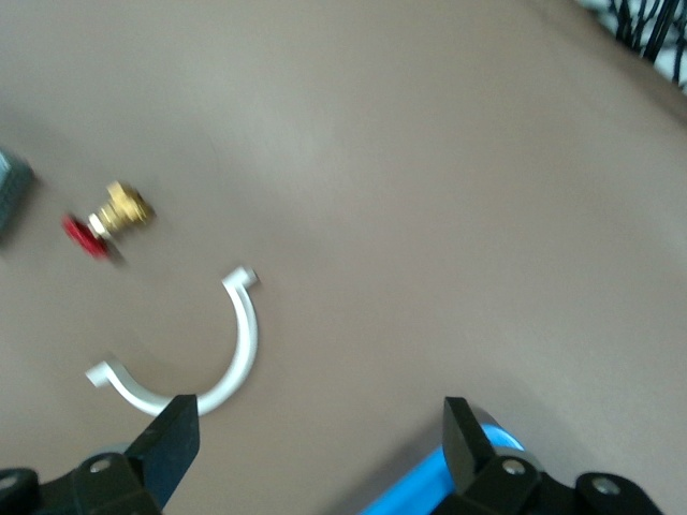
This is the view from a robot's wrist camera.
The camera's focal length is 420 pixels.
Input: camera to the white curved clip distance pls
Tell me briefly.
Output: 41.6 centimeters from the camera.
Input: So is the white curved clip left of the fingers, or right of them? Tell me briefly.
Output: Left, no doubt.
